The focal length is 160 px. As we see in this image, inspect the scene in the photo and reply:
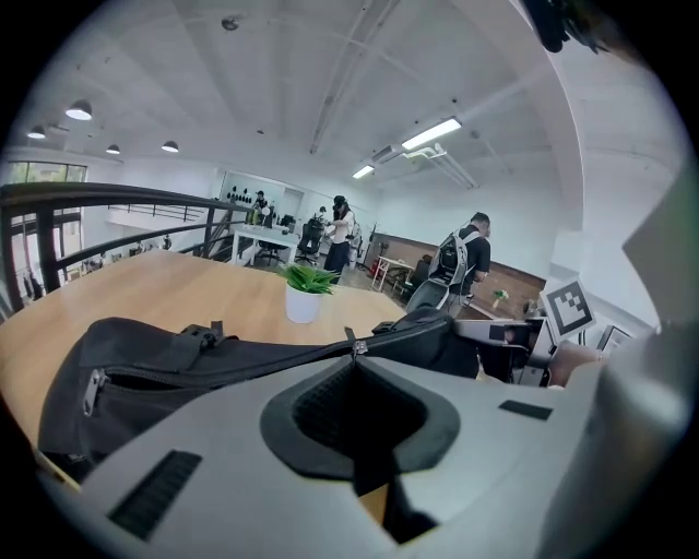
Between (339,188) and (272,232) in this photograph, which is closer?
(272,232)

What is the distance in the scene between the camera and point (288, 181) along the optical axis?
483.5 centimetres

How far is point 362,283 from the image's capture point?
12.921 ft

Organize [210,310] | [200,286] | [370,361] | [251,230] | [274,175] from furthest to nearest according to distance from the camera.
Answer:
[274,175], [251,230], [200,286], [210,310], [370,361]

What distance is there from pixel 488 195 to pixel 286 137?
5.391m

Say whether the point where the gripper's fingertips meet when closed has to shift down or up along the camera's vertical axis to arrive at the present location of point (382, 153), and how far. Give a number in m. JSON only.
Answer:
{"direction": "up", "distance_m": 2.539}

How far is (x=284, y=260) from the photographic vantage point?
11.582ft

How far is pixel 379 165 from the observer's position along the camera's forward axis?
133.82 inches

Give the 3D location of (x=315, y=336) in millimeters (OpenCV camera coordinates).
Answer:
(-84, 145, 383)

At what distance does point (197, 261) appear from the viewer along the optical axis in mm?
529

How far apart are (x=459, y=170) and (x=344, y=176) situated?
3.796 meters

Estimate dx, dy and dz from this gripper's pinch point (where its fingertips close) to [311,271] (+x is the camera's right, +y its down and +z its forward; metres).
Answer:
(-0.104, -0.068, 0.299)

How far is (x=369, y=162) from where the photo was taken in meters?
3.389

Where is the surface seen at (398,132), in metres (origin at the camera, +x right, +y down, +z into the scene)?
(0.988, -2.972, 2.666)

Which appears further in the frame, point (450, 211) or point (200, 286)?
point (450, 211)

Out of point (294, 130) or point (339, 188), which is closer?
point (294, 130)

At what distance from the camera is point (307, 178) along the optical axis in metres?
4.917

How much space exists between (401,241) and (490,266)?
2394mm

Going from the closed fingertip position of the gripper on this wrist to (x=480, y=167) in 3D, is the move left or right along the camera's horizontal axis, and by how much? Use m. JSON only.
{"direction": "right", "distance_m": 2.507}

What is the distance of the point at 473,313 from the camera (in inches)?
90.70

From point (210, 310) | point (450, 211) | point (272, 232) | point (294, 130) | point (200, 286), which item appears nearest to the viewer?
point (210, 310)

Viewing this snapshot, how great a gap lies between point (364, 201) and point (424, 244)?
2.890 m

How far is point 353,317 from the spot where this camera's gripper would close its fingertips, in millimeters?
442

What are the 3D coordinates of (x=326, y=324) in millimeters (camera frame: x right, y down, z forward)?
(-67, 135, 452)

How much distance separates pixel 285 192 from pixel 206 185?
2617 mm

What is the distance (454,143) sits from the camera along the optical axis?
211.7 cm

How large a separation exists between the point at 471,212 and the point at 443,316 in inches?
136.08
